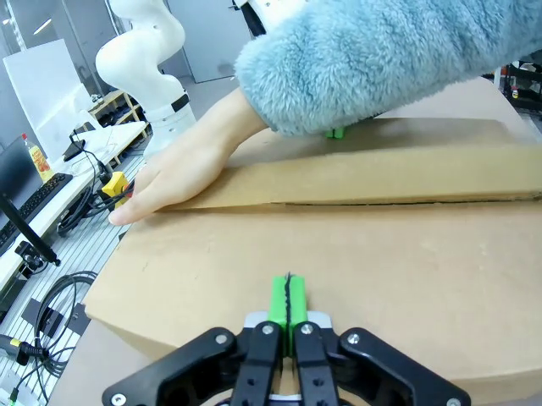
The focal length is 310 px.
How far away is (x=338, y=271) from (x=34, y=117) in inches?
35.47

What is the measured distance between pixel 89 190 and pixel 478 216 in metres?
0.845

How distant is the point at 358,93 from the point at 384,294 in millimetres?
124

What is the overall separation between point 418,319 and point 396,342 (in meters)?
0.017

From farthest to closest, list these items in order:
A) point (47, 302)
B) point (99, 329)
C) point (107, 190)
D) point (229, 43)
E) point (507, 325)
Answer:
point (229, 43)
point (107, 190)
point (47, 302)
point (99, 329)
point (507, 325)

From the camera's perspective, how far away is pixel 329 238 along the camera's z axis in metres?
0.188

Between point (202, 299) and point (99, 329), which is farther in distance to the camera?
point (99, 329)

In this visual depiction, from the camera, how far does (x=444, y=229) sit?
6.76 inches

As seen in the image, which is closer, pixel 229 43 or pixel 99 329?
pixel 99 329

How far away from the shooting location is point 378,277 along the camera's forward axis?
0.515 feet

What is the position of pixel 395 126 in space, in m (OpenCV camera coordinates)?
(0.126, -0.086, 0.281)

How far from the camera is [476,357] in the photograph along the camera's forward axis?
0.110m

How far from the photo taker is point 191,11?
10.154 feet

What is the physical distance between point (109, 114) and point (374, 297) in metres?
3.087

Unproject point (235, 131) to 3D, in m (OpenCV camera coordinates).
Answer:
(-0.027, -0.059, 0.218)

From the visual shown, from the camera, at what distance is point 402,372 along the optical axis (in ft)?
0.244

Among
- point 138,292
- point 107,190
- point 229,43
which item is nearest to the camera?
point 138,292

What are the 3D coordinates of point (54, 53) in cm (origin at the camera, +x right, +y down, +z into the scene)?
(-83.3, -60.7, 83.4)

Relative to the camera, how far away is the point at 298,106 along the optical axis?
0.634ft

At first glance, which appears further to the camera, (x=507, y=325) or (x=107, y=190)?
(x=107, y=190)

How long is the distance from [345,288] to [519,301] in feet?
0.329

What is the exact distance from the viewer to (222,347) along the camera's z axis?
9.2 cm

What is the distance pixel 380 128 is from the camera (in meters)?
0.283
